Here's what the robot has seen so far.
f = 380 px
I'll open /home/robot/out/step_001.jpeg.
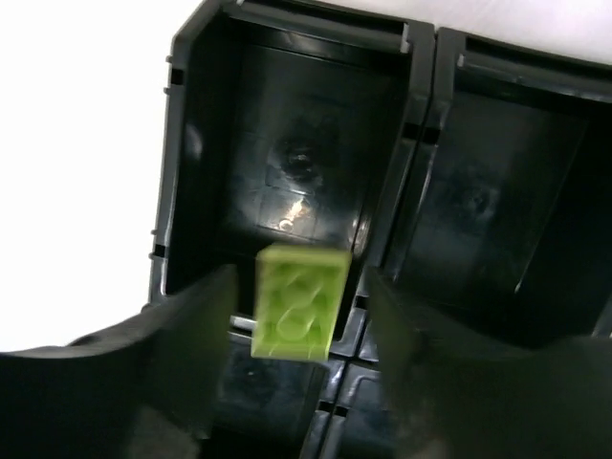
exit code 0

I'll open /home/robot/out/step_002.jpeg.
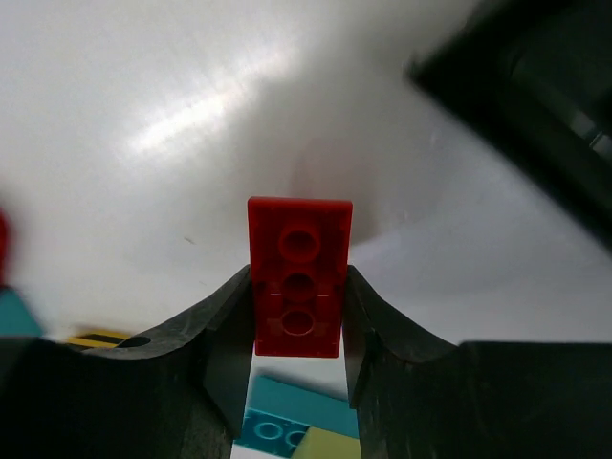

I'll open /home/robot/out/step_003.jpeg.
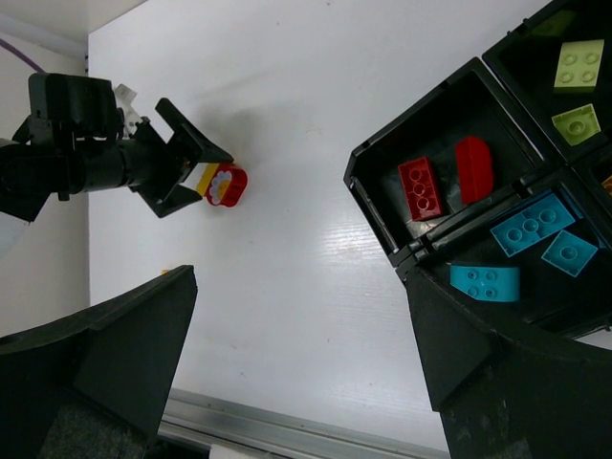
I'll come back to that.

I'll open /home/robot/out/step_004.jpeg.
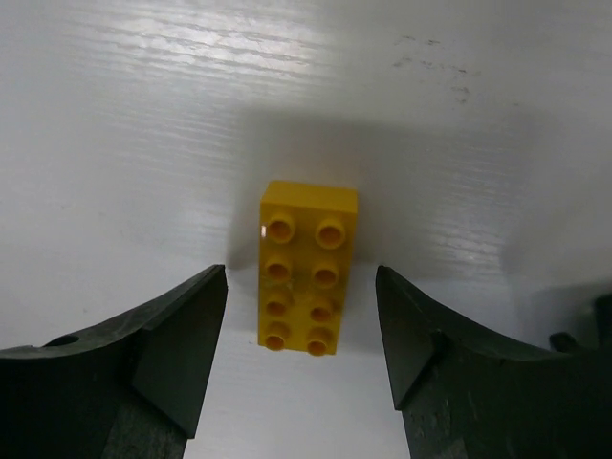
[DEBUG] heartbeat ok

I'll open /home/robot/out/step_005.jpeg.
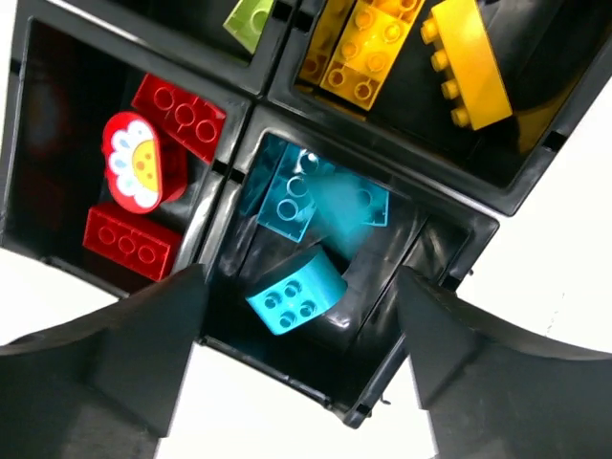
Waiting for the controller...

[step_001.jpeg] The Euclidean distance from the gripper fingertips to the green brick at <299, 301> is 0.017 meters.
